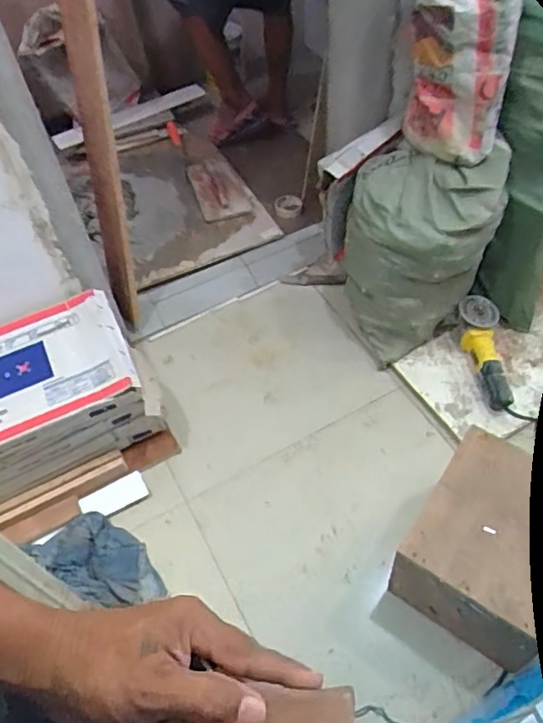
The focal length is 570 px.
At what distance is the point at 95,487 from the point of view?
1329mm

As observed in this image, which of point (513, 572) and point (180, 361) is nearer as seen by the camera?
point (513, 572)

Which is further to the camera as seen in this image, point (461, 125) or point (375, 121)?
point (375, 121)

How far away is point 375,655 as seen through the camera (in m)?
1.082

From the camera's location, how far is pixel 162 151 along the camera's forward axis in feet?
7.060

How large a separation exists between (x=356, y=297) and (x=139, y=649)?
3.869 ft

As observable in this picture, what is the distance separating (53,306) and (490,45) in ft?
3.509

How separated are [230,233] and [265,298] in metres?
0.272

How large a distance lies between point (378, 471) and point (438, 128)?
2.541ft

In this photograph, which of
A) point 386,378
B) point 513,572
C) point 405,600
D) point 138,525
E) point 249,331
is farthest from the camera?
point 249,331

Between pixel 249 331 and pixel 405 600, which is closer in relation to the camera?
pixel 405 600

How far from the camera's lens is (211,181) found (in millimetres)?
1883

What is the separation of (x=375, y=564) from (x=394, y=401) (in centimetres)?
39.2

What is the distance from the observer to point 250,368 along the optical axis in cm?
150.6

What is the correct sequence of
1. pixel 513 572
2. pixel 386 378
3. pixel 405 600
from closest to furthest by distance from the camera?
pixel 513 572 < pixel 405 600 < pixel 386 378

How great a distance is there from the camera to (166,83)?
2230 millimetres

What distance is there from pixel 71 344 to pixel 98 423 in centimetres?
19.6

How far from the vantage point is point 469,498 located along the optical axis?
42.36 inches

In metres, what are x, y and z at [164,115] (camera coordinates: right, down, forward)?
(-0.408, -0.935, 2.169)

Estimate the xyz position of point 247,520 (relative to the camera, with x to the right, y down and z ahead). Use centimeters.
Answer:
(-5.3, 35.5, 127.5)

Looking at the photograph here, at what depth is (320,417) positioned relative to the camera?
1407mm

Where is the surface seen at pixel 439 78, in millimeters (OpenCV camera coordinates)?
(349, -587, 1185)

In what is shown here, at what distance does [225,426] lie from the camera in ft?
4.678
